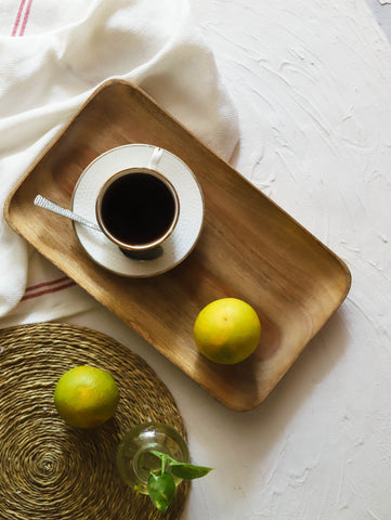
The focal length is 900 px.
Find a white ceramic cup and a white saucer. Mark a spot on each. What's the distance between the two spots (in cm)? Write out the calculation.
White ceramic cup: pixel (138, 209), depth ~ 92.7 cm
White saucer: pixel (172, 242), depth ~ 95.5 cm
Difference in the image plane ~ 4.8 cm
Depth difference = 95.5 - 92.7 = 2.8 cm
Distance = sqrt(difference in the image plane**2 + depth difference**2) = sqrt(4.8**2 + 2.8**2) = 5.6 cm
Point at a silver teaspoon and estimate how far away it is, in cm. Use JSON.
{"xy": [63, 211], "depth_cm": 94.7}
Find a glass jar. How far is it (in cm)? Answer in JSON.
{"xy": [143, 456], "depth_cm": 94.7}
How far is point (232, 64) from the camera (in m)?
1.04
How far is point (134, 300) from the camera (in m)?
0.97
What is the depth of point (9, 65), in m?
1.00
